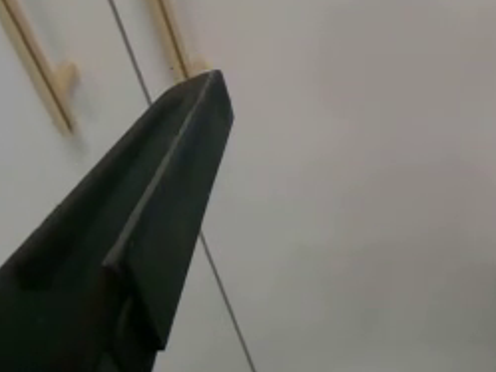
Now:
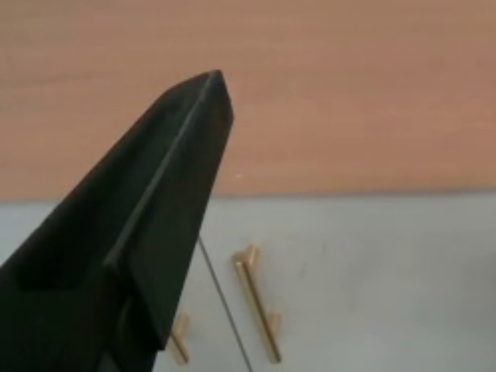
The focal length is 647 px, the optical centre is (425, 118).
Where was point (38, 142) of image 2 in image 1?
out of view
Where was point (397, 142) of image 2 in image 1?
out of view
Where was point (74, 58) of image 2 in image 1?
out of view
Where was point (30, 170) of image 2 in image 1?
out of view
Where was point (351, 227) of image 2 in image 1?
out of view
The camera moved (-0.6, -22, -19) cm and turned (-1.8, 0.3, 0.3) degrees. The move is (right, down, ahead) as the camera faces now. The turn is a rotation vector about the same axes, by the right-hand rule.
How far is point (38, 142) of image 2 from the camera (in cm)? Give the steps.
Match in image 1: out of view, so can't triangulate
Depth ~ 45.4 cm
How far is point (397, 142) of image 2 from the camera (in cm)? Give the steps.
Match in image 1: out of view, so can't triangulate
Depth ~ 45.0 cm
